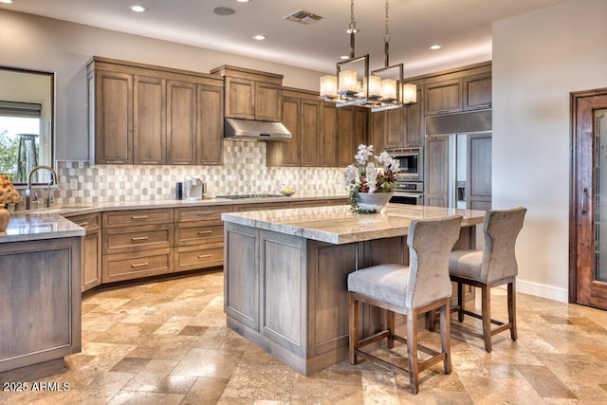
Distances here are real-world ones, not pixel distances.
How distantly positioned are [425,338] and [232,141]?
395 centimetres

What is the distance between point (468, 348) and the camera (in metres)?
3.01

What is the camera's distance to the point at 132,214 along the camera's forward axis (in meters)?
4.62

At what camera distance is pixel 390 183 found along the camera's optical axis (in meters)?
3.38

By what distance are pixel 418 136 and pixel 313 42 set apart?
2.11 metres

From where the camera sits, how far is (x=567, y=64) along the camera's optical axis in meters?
4.04

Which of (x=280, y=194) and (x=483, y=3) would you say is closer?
(x=483, y=3)

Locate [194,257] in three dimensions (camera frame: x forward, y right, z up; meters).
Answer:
(5.09, -1.32, -0.67)

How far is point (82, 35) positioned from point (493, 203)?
16.5ft

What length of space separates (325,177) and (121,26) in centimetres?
386

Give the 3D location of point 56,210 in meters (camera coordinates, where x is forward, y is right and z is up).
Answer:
(4.13, -2.44, -0.07)

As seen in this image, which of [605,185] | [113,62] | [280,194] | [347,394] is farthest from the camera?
[280,194]

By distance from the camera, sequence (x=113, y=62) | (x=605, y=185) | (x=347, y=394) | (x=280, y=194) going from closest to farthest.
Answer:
1. (x=347, y=394)
2. (x=605, y=185)
3. (x=113, y=62)
4. (x=280, y=194)

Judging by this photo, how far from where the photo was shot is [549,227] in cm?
424

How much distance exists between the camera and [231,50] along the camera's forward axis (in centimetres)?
589

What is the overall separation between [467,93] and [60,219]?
5.01 metres

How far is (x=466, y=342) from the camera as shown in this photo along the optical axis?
3.12 m

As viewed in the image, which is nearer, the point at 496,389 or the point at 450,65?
the point at 496,389

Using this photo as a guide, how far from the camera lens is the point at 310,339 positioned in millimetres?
2602

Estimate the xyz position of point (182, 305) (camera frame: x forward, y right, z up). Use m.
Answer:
(3.99, -1.15, -0.99)

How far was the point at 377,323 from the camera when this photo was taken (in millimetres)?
2994

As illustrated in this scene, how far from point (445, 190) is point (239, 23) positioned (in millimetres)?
3445

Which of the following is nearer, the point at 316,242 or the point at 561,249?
the point at 316,242
